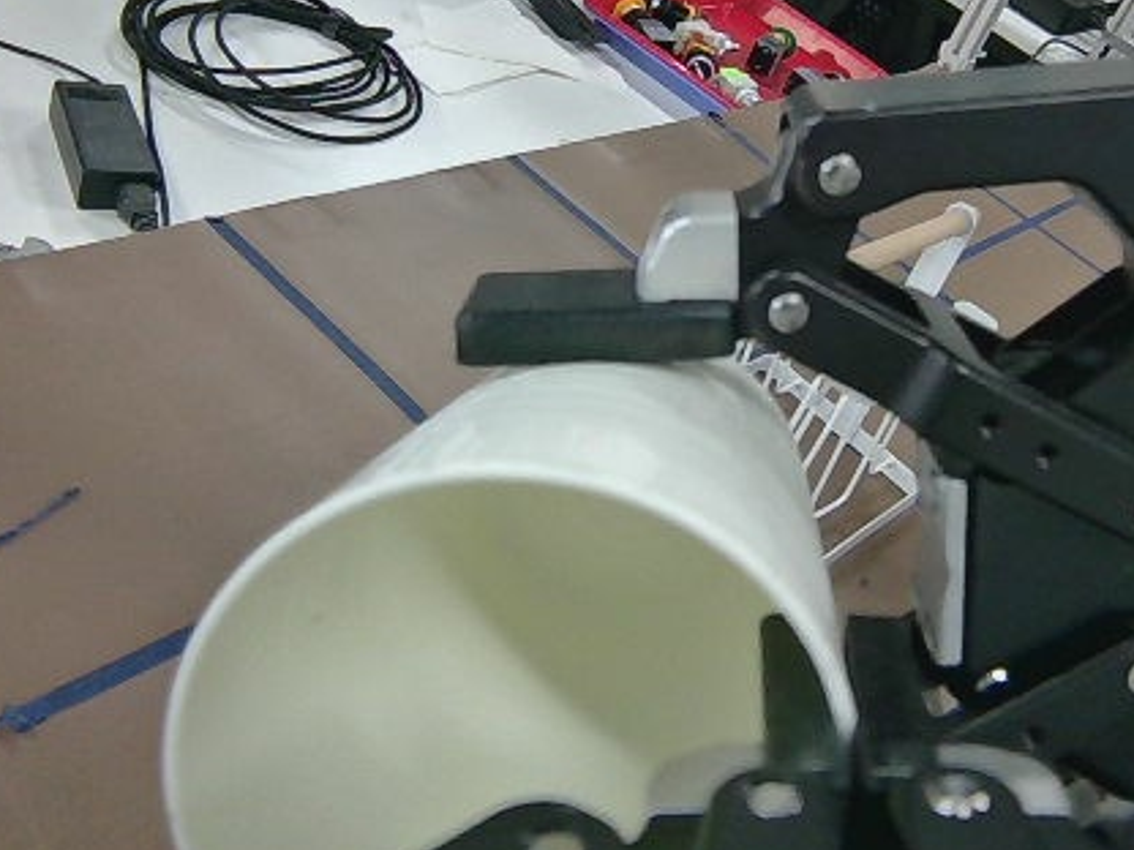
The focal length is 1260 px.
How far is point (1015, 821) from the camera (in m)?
0.111
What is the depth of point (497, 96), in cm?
113.5
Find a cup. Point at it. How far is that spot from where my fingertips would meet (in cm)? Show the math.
Where the fingertips would meet: pixel (851, 692), depth ~ 16.0 cm
Cup: pixel (513, 617), depth ~ 20.2 cm
Forward = object depth - fingertip depth = 20.2 - 16.0 = 4.2 cm
Right of the fingertips ~ -5.1 cm
Down from the fingertips ~ 0.3 cm
Straight-line distance = sqrt(forward**2 + right**2 + down**2) = sqrt(4.2**2 + (-5.1)**2 + 0.3**2) = 6.6 cm
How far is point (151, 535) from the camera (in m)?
0.535
